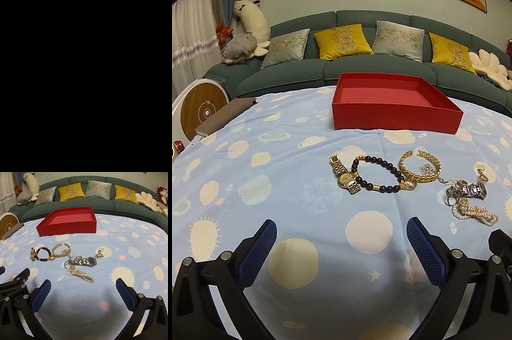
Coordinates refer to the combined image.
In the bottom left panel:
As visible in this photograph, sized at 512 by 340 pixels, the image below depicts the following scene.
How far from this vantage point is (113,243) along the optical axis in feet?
0.815

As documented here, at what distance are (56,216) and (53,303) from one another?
488 mm

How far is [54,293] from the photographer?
149mm

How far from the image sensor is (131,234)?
0.289 m

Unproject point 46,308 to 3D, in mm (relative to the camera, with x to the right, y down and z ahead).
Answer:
(-77, 108, 123)

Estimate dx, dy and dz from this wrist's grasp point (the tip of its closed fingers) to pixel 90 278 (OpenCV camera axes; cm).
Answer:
(1.4, 1.3, 3.8)

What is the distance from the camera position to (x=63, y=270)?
188 mm

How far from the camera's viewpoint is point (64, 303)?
134mm

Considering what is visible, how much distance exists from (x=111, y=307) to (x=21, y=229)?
0.630 m

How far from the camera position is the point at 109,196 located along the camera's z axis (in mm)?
983

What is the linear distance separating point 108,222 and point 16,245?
476 millimetres

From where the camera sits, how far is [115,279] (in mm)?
165

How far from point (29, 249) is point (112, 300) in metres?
0.306

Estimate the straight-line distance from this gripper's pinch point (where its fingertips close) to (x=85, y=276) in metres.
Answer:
0.040

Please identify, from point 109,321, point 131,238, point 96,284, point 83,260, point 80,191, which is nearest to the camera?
point 109,321

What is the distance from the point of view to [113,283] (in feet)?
0.518

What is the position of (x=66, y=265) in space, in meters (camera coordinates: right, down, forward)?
(-0.044, 0.024, 0.198)

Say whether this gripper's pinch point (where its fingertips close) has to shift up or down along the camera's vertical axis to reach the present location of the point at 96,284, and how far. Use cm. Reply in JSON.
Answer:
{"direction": "down", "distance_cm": 2.5}

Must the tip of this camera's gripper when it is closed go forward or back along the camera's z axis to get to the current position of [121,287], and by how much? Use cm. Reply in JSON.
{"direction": "back", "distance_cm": 3.8}

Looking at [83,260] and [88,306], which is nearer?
[88,306]

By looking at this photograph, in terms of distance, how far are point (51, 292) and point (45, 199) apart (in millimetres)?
1504

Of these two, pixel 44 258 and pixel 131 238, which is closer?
pixel 44 258

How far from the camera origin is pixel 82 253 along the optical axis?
8.77 inches

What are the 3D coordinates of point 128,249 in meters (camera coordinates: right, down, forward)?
(0.143, -0.020, 0.225)

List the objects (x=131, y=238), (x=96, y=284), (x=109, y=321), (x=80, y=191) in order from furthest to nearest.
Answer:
1. (x=80, y=191)
2. (x=131, y=238)
3. (x=96, y=284)
4. (x=109, y=321)

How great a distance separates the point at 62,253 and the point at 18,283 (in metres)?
0.157
